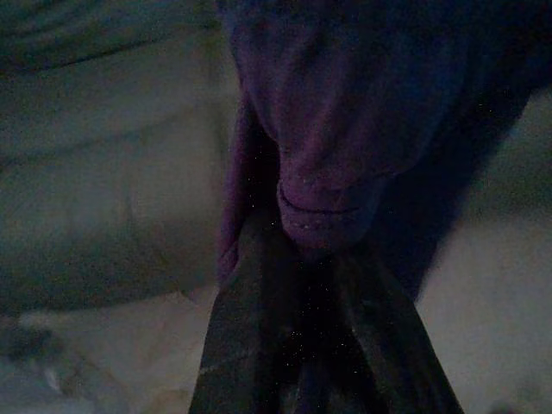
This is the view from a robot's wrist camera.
> point column 84, row 157 further from lens than point column 101, row 344
True or false?
false
> Q: distance between point column 461, row 300 and point column 366, row 216? Answer in cm.
roughly 75.1 cm
> Along the viewing direction, how far away is point column 366, row 216? Answer in cm.
roughly 6.6 cm
> Less than 3 cm from the camera: is that where point column 245, row 272 is? True or false?
false
> Under 200 cm from the camera, point column 461, row 300? True or false?
true
> camera to point column 111, row 243 distance pls
Answer in cm.
roughly 46.7 cm
